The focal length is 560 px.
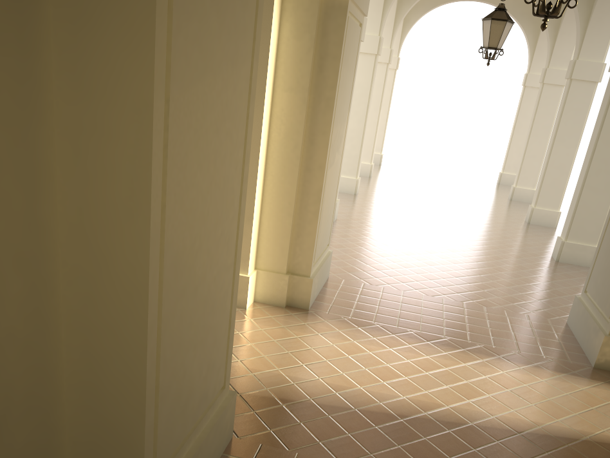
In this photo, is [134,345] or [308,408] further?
[308,408]

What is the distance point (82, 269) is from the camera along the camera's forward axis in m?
2.61

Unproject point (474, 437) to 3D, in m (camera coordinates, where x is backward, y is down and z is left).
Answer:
(-4.78, 1.83, -1.50)

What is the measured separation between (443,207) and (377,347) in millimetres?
10165

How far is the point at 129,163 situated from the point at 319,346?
13.7ft

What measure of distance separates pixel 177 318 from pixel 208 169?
2.66ft

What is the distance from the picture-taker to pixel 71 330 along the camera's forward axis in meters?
2.70

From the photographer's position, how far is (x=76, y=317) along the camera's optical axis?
2.68 meters

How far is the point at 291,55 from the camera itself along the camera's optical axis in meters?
6.57

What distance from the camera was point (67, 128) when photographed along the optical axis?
2473 mm

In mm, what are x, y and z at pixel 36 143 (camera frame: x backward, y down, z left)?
(-2377, -344, 1103)

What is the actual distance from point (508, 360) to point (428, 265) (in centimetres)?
364

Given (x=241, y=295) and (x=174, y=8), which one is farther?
(x=241, y=295)

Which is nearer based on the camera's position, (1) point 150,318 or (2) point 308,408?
(1) point 150,318

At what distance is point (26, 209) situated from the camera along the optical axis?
7.73 feet

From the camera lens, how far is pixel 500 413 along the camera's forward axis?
524 centimetres

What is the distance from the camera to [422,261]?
10.2m

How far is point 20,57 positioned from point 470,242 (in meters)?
10.9

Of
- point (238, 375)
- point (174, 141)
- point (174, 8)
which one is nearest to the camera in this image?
point (174, 8)

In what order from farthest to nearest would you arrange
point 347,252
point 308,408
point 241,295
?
1. point 347,252
2. point 241,295
3. point 308,408

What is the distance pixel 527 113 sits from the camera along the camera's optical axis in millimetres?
21794

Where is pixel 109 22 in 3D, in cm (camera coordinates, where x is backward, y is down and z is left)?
(-234, -80, 76)

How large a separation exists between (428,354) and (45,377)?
465 cm
